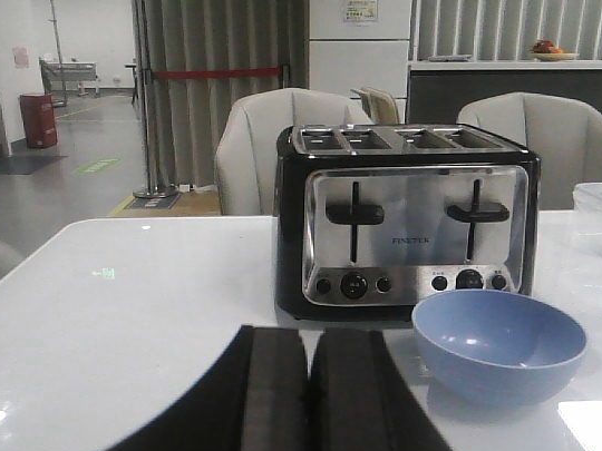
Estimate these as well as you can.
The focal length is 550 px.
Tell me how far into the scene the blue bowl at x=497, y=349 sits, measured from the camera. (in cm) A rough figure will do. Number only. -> 49
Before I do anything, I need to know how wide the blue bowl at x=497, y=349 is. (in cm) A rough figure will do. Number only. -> 12
